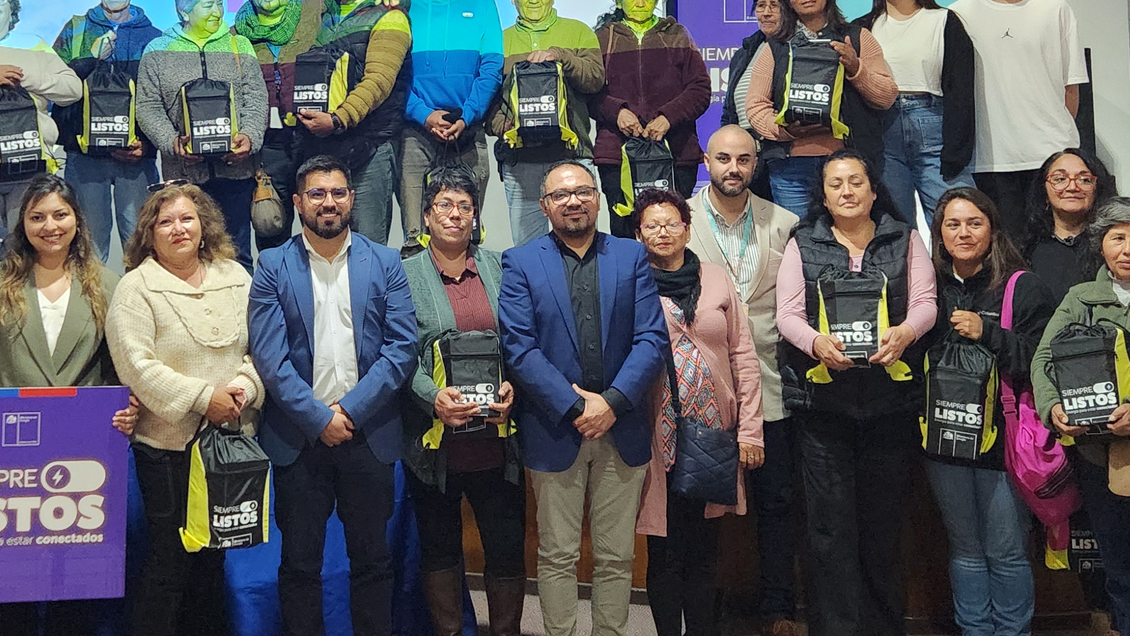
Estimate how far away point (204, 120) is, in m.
5.825
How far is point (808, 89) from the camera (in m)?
5.395
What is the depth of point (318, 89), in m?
6.280
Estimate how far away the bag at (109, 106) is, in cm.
590.0
